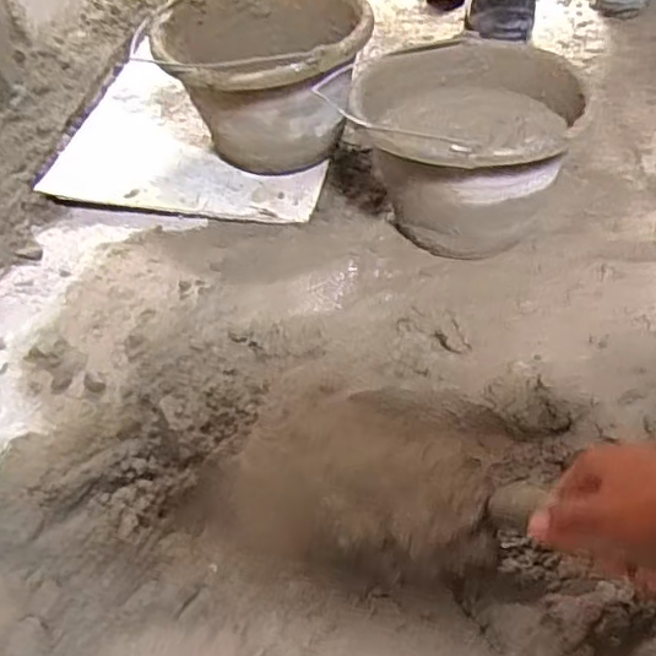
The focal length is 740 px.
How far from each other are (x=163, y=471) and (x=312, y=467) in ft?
0.516

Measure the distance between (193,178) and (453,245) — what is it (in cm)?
33.5

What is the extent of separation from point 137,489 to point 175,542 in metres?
0.059

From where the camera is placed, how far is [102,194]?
891 mm

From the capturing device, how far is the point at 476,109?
0.770 m

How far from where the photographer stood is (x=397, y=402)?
0.604 metres

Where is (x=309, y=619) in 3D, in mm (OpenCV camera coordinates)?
(-13, 224, 568)

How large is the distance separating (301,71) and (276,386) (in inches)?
13.43

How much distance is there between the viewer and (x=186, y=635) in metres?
0.569

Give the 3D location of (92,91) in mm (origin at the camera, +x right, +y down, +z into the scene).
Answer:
(-316, -320, 1026)

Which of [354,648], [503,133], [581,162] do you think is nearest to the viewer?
[354,648]

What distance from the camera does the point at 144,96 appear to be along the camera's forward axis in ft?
3.356

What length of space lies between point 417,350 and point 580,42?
2.156 ft

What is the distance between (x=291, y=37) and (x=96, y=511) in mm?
613

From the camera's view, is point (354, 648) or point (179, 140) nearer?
point (354, 648)

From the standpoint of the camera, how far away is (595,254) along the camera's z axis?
781mm

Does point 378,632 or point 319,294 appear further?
point 319,294

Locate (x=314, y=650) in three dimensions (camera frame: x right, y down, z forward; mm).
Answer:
(-9, 242, 555)

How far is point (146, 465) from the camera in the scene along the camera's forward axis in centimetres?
64.4

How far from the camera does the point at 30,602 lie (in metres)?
0.589

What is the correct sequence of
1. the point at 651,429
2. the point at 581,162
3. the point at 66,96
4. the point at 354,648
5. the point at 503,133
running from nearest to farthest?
the point at 354,648 → the point at 651,429 → the point at 503,133 → the point at 581,162 → the point at 66,96

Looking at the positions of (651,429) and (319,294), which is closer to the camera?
(651,429)

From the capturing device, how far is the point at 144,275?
826 mm
